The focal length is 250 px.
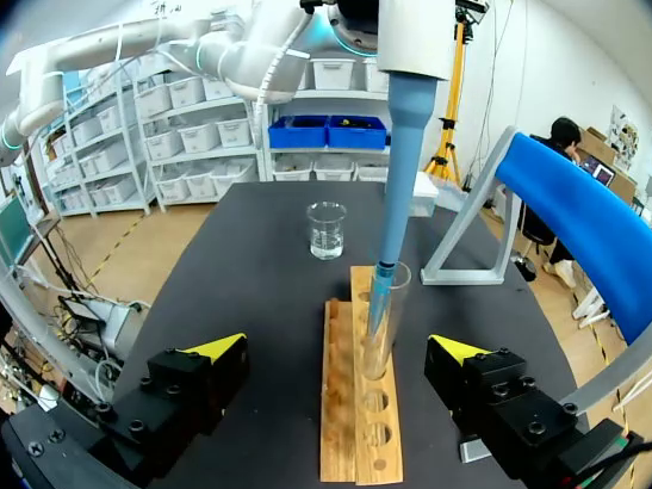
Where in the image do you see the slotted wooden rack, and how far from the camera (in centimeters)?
[341, 420], 21.6 centimeters

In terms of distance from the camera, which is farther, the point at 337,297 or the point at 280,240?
the point at 280,240

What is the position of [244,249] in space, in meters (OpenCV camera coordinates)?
(-0.157, 0.010, 0.469)

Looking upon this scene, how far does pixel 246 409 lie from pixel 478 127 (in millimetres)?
2684

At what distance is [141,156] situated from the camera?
1.983 meters

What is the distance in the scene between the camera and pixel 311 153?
207.4 cm

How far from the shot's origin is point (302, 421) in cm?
22.9

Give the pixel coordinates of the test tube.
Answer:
(379, 330)

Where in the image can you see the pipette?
(397, 152)

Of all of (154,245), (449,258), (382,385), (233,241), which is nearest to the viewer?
(382,385)

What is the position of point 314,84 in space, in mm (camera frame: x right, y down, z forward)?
(-104, -1202, 1614)

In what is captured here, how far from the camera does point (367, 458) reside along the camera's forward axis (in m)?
0.135

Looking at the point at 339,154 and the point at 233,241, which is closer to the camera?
the point at 233,241

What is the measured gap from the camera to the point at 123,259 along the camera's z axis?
1.599 metres

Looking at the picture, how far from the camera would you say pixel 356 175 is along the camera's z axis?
1.986 m

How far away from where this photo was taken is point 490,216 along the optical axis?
6.733ft

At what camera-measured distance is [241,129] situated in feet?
5.715

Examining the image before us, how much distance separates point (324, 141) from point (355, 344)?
1.695 metres

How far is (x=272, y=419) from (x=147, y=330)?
0.813ft

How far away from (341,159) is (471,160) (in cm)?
135.2
